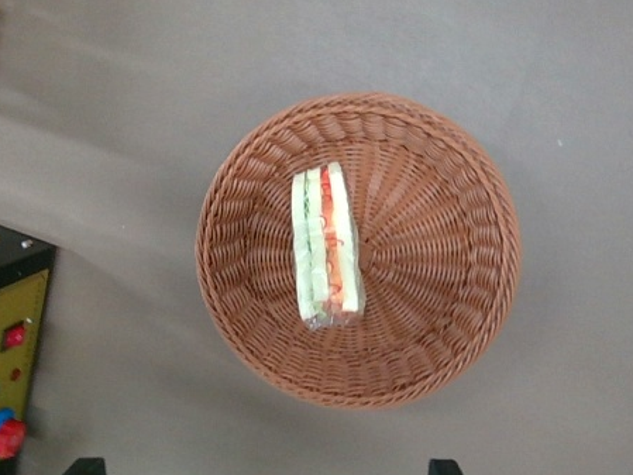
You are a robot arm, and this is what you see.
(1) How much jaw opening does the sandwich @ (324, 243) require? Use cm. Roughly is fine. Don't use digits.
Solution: Five centimetres.
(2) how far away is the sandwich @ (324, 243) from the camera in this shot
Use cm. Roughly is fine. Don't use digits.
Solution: Forty-five centimetres.
